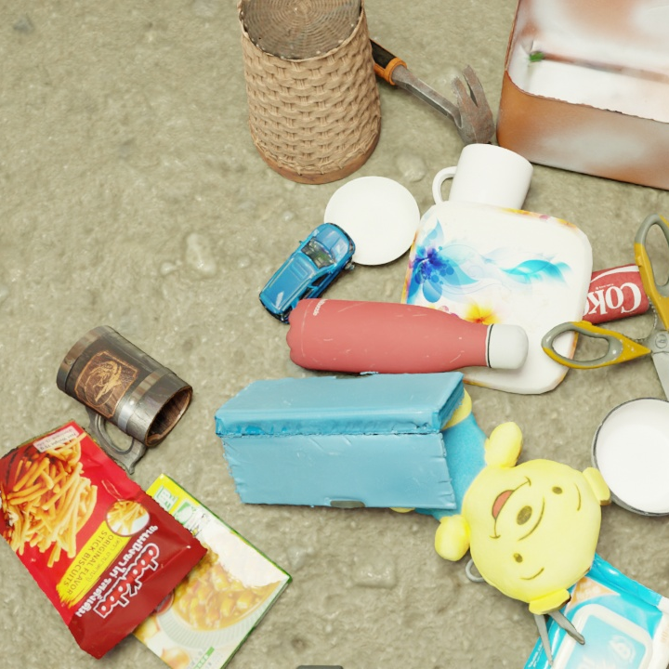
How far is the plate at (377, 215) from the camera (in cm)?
93.7
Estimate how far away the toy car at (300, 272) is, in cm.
89.8
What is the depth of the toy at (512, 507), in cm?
80.8
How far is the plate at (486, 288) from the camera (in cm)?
87.4
